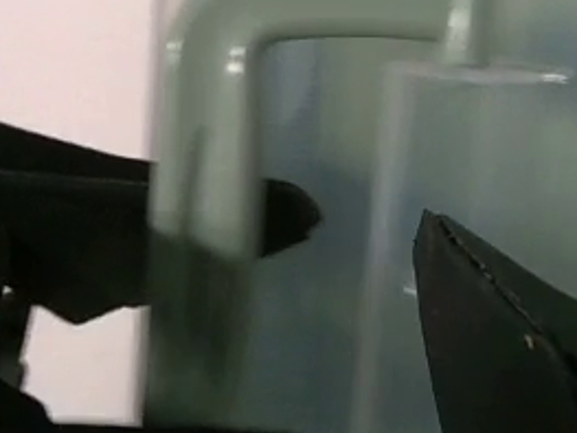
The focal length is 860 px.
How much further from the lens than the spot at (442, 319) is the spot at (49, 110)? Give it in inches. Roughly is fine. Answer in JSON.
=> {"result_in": 21}
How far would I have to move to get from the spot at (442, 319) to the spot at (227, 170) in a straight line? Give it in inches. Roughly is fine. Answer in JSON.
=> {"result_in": 2}
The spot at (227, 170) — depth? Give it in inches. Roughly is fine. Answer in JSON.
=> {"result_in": 6}
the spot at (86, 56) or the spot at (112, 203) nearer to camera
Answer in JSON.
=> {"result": "spot at (112, 203)"}
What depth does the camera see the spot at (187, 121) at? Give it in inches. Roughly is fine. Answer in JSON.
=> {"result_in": 6}
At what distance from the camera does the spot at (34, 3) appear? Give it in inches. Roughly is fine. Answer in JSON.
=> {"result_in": 26}
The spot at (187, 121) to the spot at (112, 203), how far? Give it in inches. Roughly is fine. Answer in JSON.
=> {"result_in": 1}
